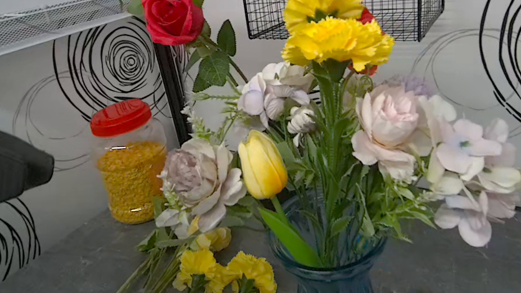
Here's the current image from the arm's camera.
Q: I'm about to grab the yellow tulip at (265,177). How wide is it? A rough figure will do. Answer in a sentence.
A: The true width of the yellow tulip at (265,177) is 3 cm.
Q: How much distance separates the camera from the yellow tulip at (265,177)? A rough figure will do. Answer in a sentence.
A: The distance between the lens and the yellow tulip at (265,177) is 27 cm.
